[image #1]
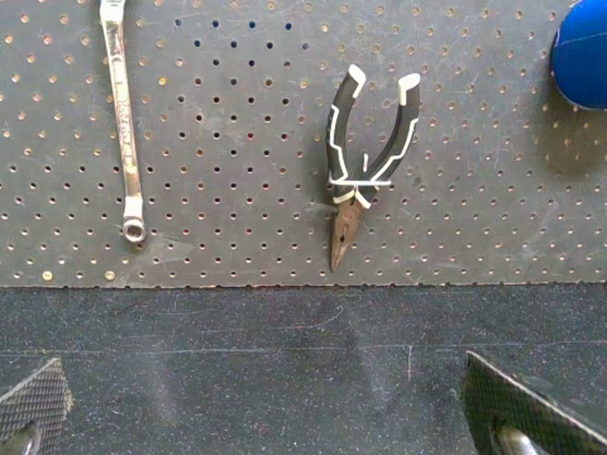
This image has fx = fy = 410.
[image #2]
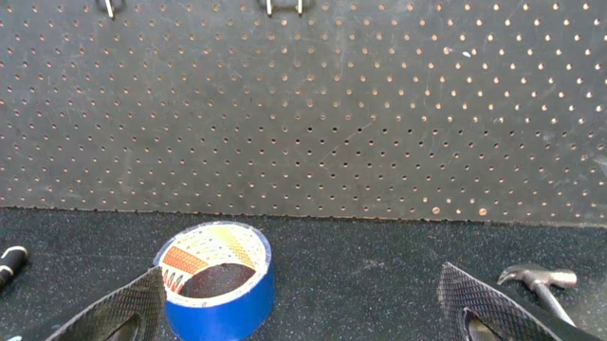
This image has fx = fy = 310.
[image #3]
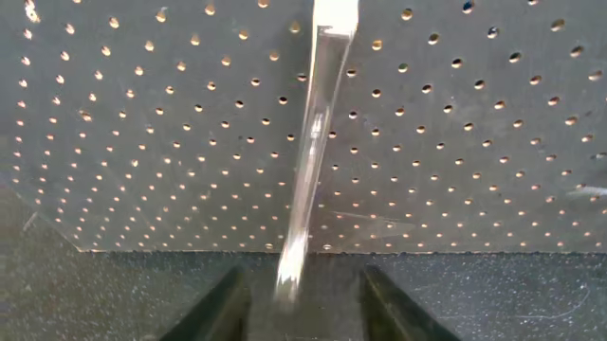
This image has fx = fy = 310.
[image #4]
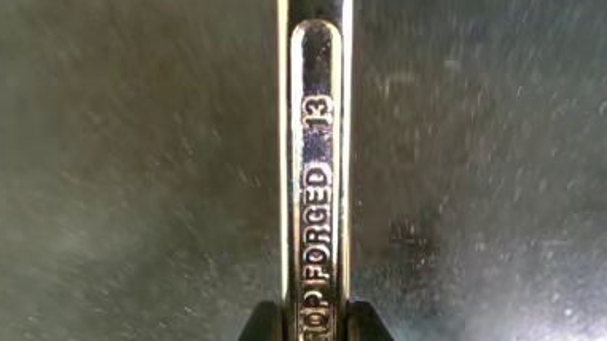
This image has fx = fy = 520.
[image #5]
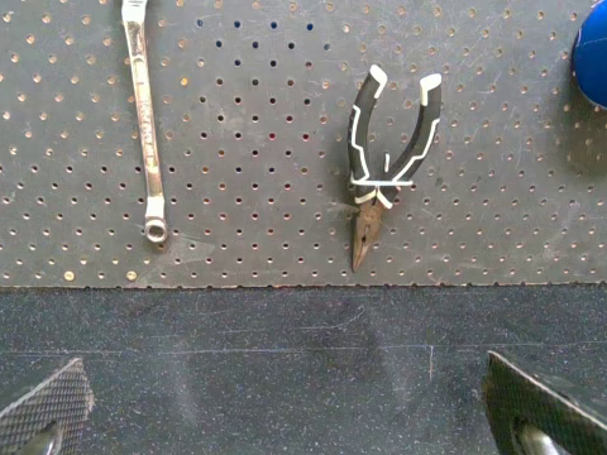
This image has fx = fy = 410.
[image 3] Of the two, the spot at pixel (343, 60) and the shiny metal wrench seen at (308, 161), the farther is the shiny metal wrench seen at (308, 161).
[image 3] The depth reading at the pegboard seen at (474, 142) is 7.2 inches.
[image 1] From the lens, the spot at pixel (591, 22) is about 12.0 inches away.
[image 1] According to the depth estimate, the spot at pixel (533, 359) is 12.6 inches from the camera.
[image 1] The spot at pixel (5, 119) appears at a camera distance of 10.9 inches.
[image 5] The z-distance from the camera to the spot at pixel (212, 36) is 11.2 inches.
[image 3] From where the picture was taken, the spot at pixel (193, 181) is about 9.1 inches away.
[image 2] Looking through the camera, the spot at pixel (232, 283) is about 11.0 inches away.
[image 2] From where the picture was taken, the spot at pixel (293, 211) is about 14.0 inches away.
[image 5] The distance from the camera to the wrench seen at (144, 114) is 11.4 inches.
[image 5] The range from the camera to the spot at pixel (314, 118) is 12.3 inches.
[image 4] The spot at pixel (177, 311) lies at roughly 11.1 inches from the camera.
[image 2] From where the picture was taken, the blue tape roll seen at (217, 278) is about 11.2 inches away.
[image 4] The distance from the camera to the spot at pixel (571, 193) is 9.9 inches.
